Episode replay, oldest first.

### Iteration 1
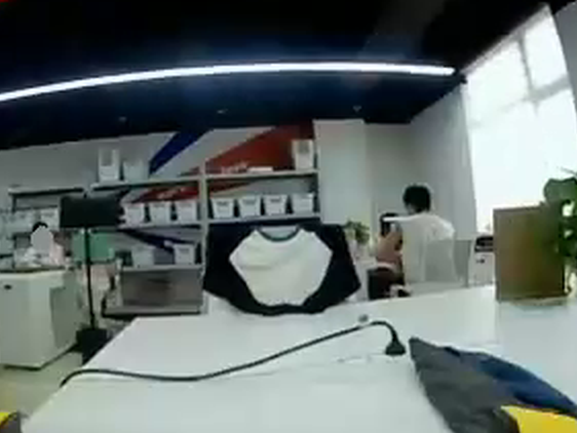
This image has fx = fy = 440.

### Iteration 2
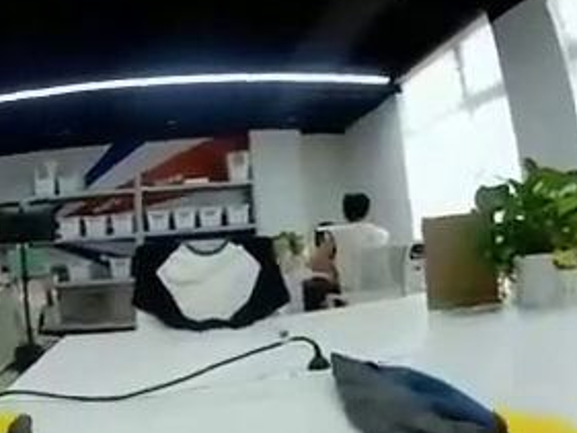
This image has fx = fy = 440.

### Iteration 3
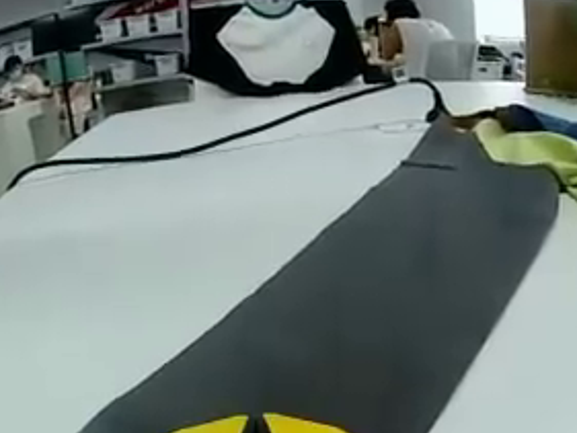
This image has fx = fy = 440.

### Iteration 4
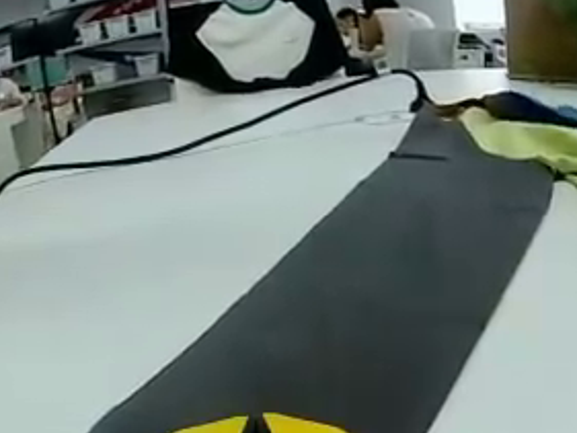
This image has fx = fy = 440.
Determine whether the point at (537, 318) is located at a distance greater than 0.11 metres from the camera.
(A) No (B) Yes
(B)
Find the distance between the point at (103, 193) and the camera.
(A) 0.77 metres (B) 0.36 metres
(B)
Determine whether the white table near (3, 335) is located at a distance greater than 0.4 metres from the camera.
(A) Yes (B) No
(B)
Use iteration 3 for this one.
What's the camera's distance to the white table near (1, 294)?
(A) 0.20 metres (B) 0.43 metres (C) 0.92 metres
(A)
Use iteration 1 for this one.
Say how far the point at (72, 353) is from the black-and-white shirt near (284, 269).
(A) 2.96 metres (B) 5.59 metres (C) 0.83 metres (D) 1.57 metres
(A)
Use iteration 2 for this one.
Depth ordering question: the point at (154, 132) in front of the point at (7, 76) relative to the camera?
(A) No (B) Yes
(A)
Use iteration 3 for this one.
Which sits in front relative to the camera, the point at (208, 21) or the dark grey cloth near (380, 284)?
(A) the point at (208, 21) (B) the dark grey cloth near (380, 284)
(B)
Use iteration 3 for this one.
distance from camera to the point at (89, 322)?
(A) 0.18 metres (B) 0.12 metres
(A)
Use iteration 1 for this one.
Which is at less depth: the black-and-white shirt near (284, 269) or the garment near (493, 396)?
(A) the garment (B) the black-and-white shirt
(A)
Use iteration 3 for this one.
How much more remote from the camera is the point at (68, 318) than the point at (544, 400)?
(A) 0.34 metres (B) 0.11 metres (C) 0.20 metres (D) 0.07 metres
(D)
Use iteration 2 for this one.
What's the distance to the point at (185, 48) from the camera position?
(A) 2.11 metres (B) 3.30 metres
(B)
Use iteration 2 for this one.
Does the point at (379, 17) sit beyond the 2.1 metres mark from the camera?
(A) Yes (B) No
(A)
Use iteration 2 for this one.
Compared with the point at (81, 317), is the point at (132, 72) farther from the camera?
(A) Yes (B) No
(B)
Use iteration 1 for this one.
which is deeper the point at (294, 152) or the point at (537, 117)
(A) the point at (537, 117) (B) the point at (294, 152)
(B)
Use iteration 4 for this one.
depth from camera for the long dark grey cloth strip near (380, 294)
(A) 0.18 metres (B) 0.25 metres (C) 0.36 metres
(A)
